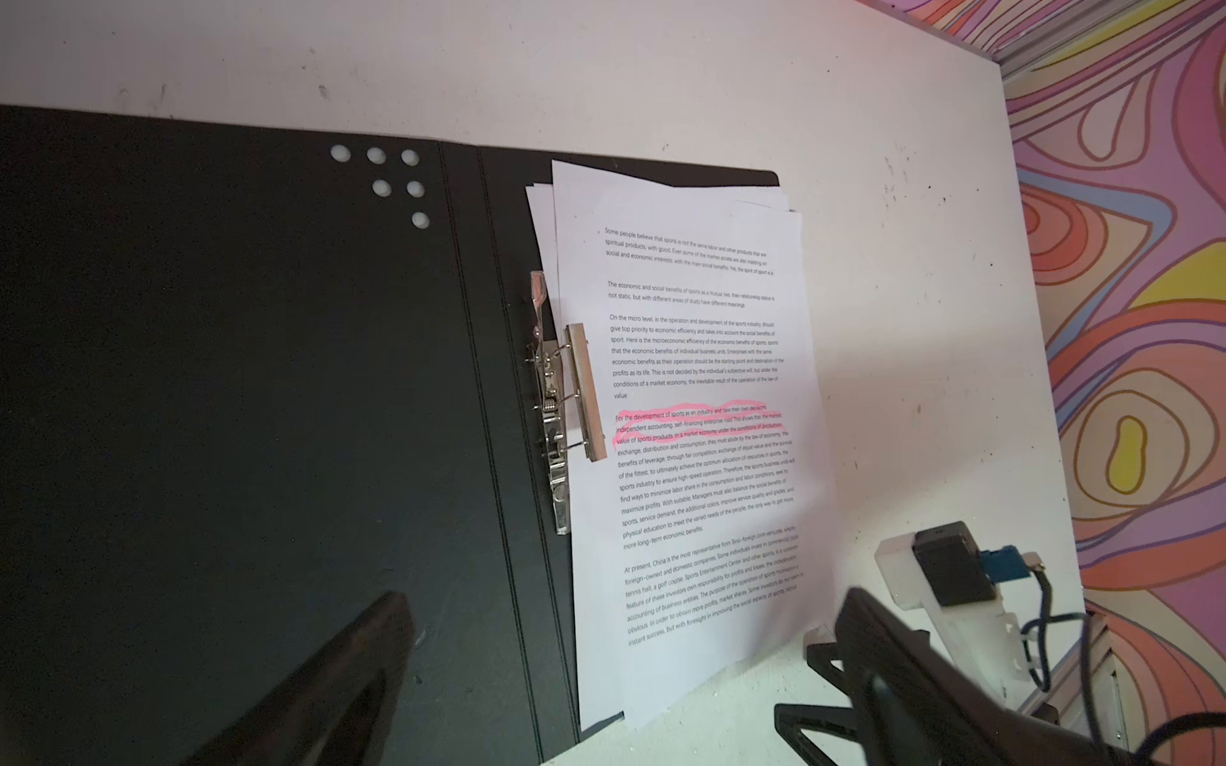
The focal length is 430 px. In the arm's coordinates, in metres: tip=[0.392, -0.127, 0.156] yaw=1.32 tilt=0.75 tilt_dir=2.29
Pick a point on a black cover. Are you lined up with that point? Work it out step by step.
Black cover: pixel (270, 432)
Where the gripper would land if lowered vertically: (480, 519)
Offset right in the picture ≈ -0.089 m
Offset up in the picture ≈ 0.041 m
Picture right, in the arm's axes = (cos(yaw), sin(yaw)) = (cos(1.32), sin(1.32)) = (0.248, 0.969)
Picture up, in the arm's axes = (-sin(yaw), cos(yaw)) = (-0.969, 0.248)
Move = offset right · picture right + offset up · picture up = -0.089 · (0.248, 0.969) + 0.041 · (-0.969, 0.248) = (-0.062, -0.076) m
New position = tip + move = (0.392, -0.127) + (-0.062, -0.076) = (0.330, -0.203) m
Length of the move = √((-0.062)² + (-0.076)²) = 0.098 m
Lined up (within 0.02 m)? 0.098 ≥ 0.02, so no
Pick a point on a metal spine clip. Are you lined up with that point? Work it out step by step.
Metal spine clip: pixel (546, 352)
Where the gripper would land if lowered vertically: (480, 519)
Offset right in the picture ≈ 0.034 m
Offset up in the picture ≈ 0.083 m
Picture right, in the arm's axes = (cos(yaw), sin(yaw)) = (cos(1.32), sin(1.32)) = (0.248, 0.969)
Picture up, in the arm's axes = (-sin(yaw), cos(yaw)) = (-0.969, 0.248)
Move = offset right · picture right + offset up · picture up = 0.034 · (0.248, 0.969) + 0.083 · (-0.969, 0.248) = (-0.072, 0.054) m
New position = tip + move = (0.392, -0.127) + (-0.072, 0.054) = (0.320, -0.073) m
Length of the move = √((-0.072)² + 0.054²) = 0.090 m
Lined up (within 0.02 m)? 0.090 ≥ 0.02, so no
